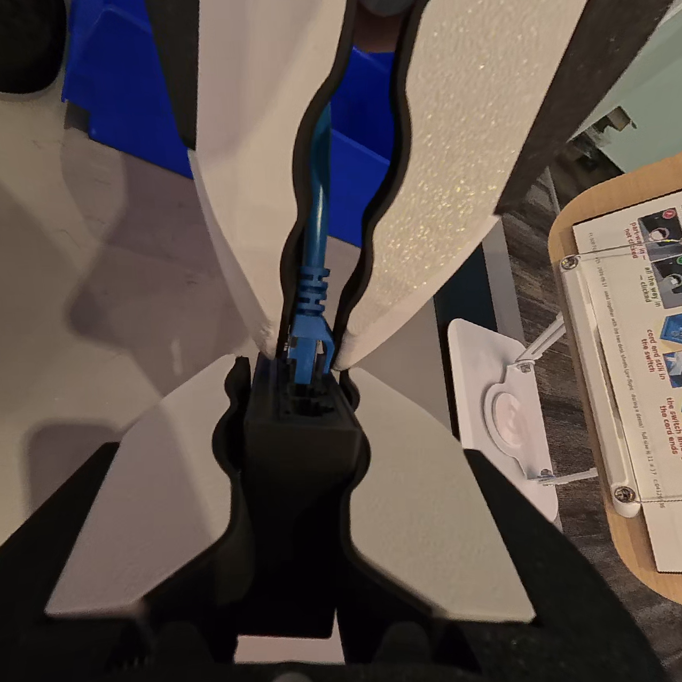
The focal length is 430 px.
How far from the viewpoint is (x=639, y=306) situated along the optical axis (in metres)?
0.372

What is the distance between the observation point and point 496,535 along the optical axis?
0.238 ft

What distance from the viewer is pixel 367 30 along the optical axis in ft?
0.398

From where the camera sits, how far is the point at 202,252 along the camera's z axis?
335 millimetres

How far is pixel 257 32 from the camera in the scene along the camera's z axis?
86 millimetres

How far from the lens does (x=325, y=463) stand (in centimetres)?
8.6

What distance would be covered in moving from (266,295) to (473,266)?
20.67 inches

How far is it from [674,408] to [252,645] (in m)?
0.340

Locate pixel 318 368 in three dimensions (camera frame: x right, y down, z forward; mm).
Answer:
(-8, 9, 122)

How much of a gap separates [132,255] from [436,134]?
26.2cm

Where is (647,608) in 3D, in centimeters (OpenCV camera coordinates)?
(144.7, 130.6, 206.7)

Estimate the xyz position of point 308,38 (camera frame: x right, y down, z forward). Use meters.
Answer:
(-0.007, -0.053, 0.086)

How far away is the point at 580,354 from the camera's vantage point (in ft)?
1.221

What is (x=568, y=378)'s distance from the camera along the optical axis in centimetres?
239.3

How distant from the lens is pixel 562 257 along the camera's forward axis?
1.374ft
